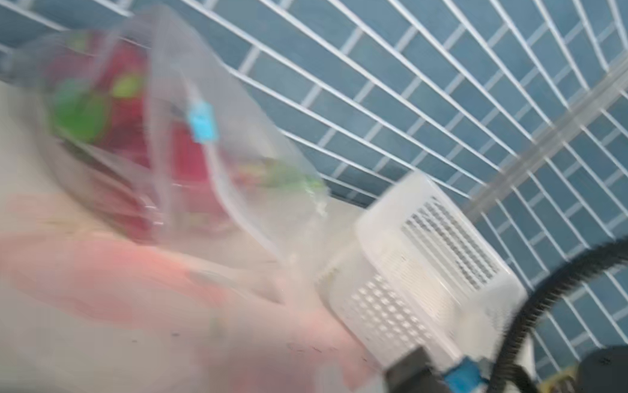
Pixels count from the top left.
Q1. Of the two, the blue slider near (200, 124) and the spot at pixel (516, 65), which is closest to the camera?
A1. The blue slider near (200, 124)

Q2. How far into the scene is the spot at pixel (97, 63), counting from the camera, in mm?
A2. 296 mm

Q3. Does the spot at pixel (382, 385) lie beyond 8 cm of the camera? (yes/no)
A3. Yes

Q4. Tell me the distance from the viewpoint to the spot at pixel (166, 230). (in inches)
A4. 12.5 in

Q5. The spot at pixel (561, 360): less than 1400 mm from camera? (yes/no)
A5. Yes

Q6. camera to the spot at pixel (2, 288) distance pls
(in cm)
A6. 28.0 cm

